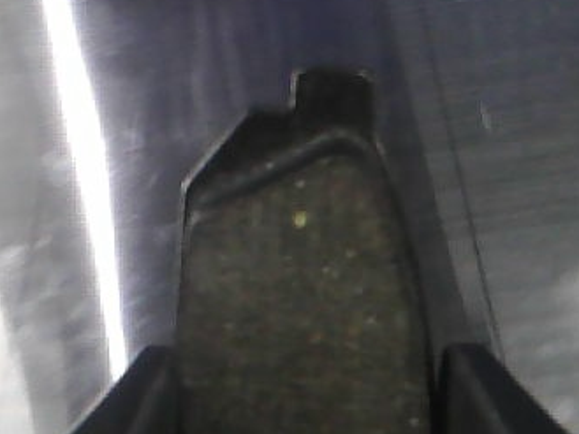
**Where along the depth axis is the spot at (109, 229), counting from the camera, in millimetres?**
337 millimetres

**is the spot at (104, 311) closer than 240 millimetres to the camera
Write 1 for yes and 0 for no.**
0

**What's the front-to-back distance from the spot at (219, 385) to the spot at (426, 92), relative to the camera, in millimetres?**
223 millimetres

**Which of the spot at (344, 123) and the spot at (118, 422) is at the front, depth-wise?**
The spot at (118, 422)

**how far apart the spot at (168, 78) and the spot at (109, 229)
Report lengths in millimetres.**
64 millimetres

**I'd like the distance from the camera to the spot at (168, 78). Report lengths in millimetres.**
346 millimetres

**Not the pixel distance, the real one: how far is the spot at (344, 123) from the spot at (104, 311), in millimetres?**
233 millimetres

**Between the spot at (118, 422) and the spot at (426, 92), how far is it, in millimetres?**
265 millimetres

